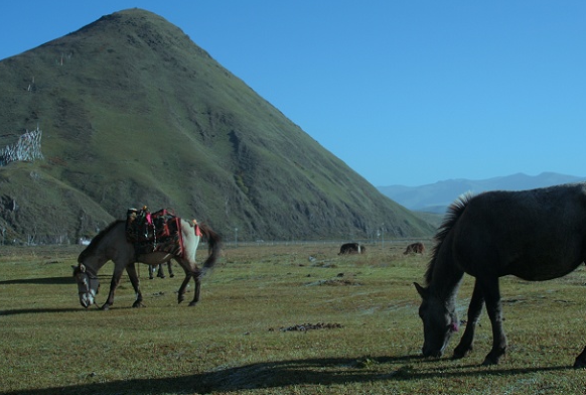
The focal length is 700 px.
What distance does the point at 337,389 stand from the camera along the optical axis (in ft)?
32.4

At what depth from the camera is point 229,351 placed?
13.5 meters

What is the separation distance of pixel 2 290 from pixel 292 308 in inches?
644

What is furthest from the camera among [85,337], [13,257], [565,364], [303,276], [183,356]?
[13,257]

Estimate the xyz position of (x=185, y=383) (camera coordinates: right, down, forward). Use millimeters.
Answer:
(-1684, 2925, 11138)

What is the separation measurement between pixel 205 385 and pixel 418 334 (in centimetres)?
519

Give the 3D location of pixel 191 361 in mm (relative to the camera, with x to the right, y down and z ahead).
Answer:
(-1834, 2973, 12843)

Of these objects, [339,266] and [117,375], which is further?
[339,266]

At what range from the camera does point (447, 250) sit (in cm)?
1210

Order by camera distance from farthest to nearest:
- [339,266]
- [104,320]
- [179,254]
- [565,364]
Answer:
[339,266], [179,254], [104,320], [565,364]

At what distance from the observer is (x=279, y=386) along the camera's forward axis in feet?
33.7

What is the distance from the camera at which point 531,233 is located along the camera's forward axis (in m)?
10.8

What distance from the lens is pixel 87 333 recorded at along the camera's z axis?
57.0 feet

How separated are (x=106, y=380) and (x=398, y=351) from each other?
16.6 ft

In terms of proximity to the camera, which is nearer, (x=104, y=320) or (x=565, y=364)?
(x=565, y=364)

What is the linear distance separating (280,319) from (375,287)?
361 inches

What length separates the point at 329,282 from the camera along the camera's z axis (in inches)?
1153

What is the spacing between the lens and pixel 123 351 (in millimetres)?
14373

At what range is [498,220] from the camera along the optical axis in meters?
11.2

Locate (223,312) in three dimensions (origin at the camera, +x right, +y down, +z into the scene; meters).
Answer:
(-2.08, 3.44, 21.03)

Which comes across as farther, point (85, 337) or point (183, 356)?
point (85, 337)

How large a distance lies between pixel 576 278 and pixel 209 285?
1545cm

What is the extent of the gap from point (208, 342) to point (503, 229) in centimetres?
684
